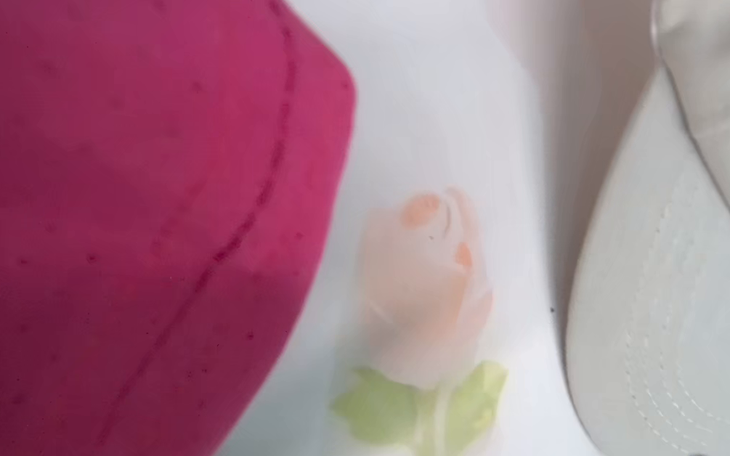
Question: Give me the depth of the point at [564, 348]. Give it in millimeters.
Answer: 152mm

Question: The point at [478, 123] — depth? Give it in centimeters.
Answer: 13.6cm

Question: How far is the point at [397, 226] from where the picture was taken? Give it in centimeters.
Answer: 12.6cm

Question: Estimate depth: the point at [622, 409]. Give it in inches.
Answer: 6.0in

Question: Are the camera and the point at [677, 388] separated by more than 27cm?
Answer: no

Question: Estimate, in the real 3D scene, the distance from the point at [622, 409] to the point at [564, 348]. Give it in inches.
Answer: 1.1in

